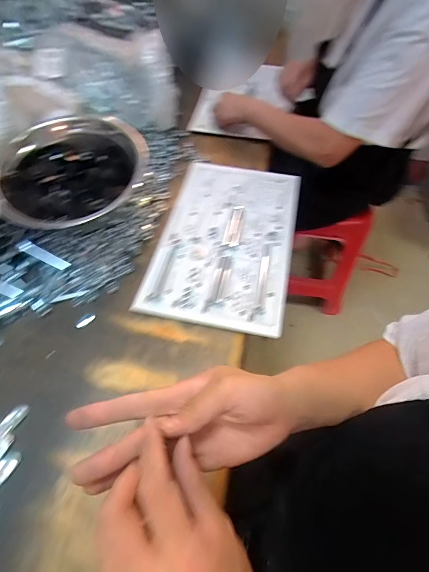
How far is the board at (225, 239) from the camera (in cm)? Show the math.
Opposite edges: (235, 167), (205, 325)
True size ≈ 30.9 cm
Apparent size = √((235 − 205)² + (325 − 167)²) = 161 px
Focal length ≈ 330 px
Distance = focal length × true size / apparent size = 330 × 30.9 / 161 = 63.3 cm
